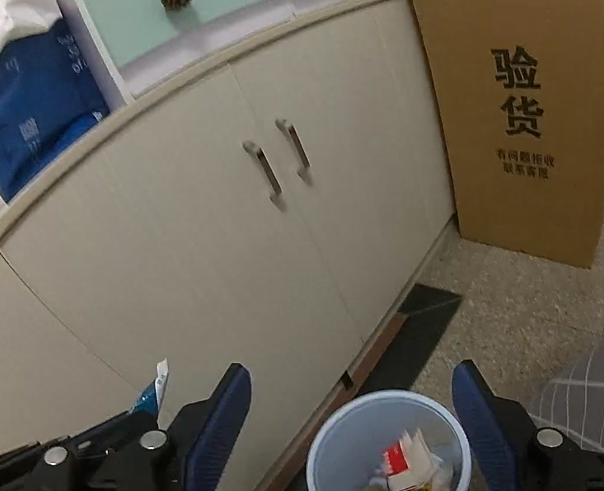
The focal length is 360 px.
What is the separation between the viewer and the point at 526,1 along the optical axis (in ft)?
1.600

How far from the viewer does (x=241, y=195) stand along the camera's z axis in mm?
523

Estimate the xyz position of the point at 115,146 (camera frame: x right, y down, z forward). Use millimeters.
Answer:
(-223, -119, 379)

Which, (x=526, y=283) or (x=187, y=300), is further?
(x=526, y=283)

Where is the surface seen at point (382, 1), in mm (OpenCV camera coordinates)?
(151, -529, 635)

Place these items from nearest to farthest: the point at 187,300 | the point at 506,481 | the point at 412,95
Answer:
1. the point at 506,481
2. the point at 187,300
3. the point at 412,95

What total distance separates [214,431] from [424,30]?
872 mm

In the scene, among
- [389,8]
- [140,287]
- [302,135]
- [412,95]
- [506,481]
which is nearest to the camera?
[506,481]

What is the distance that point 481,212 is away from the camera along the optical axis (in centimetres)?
94.9

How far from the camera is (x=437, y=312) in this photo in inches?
35.67

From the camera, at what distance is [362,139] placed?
684 millimetres

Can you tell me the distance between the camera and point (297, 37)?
52.1cm

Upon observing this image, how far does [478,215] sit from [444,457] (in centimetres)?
68.8

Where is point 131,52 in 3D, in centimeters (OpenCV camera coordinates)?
(-26.4, -29.1, 44.5)

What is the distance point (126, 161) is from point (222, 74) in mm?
175

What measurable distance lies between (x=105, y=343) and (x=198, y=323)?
5.72 inches

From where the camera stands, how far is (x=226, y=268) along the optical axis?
1.741 ft

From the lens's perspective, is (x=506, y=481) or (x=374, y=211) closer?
(x=506, y=481)

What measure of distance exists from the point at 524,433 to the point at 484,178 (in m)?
0.938

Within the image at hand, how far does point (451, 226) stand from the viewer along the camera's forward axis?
1.100 meters

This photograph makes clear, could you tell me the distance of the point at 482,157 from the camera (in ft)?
2.719

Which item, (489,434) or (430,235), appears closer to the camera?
(489,434)

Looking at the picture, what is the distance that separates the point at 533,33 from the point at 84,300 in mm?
886
